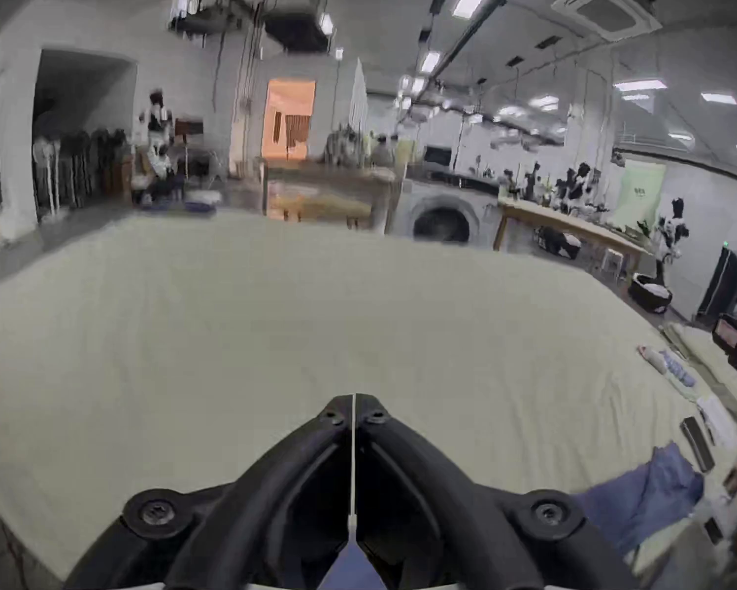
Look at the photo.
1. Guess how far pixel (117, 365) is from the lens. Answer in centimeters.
It's about 28 centimeters away.
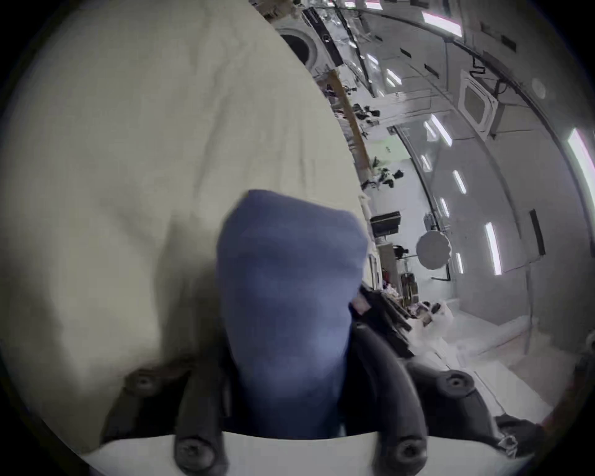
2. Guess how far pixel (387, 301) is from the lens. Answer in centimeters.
It's about 19 centimeters away.
